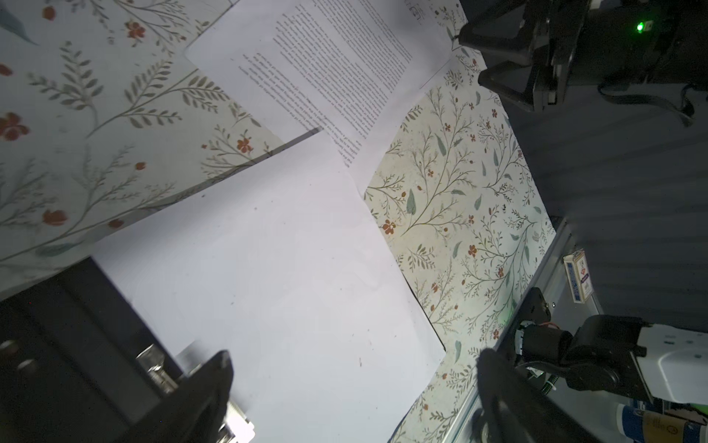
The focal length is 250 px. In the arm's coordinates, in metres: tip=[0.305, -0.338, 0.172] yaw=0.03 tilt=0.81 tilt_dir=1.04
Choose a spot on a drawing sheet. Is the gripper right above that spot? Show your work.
Drawing sheet: pixel (259, 270)
Where the gripper would land: (269, 312)
Offset right in the image ≈ -0.011 m
Offset up in the image ≈ 0.034 m
Image right, in the arm's axes = (cos(yaw), sin(yaw)) = (cos(0.03), sin(0.03)) = (1.000, 0.030)
Image up, in the arm's axes = (-sin(yaw), cos(yaw)) = (-0.030, 1.000)
Move = offset right * image right + offset up * image up = -0.011 * (1.000, 0.030) + 0.034 * (-0.030, 1.000) = (-0.012, 0.034) m
Target = tip + move = (0.305, -0.338) + (-0.012, 0.034) = (0.293, -0.304) m
Distance to move = sqrt((-0.012)^2 + 0.034^2) = 0.036 m
Lined up (within 0.02 m)? 0.036 >= 0.02, so no
